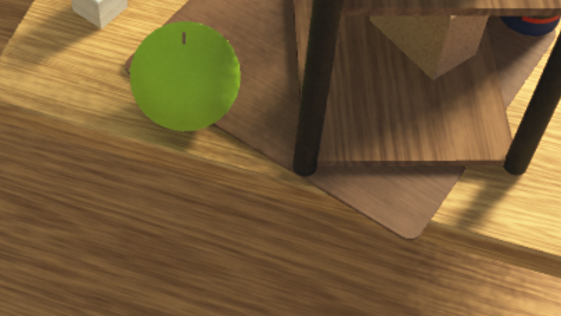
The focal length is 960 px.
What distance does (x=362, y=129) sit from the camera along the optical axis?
2.324 feet

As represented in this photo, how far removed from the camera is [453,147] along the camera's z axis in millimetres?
704

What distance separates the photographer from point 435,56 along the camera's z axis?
2.355ft

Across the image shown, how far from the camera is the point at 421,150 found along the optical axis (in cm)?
70.1

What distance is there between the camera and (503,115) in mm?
723

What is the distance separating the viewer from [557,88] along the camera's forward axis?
0.617 metres

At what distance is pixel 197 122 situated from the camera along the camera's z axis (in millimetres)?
672
